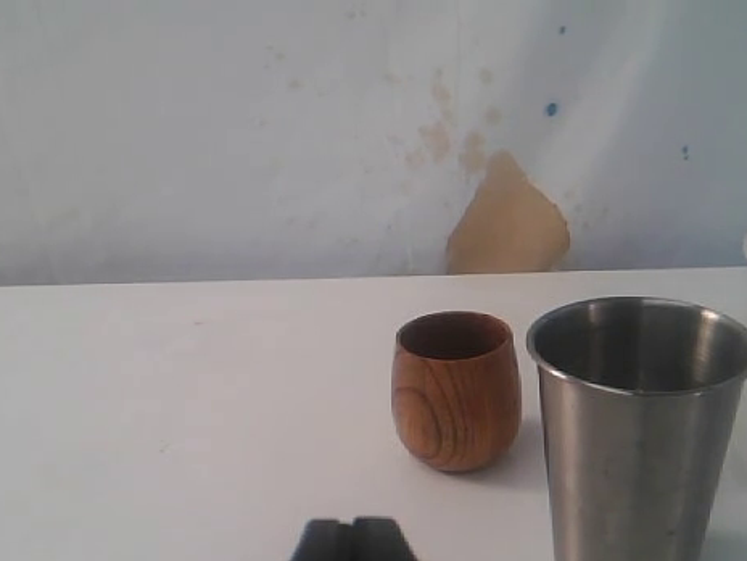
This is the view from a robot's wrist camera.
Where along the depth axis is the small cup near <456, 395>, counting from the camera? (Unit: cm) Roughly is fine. From the viewpoint of this photo, the small cup near <456, 395> is 42cm away.
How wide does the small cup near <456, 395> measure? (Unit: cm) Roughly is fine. The estimated width of the small cup near <456, 395> is 7cm.
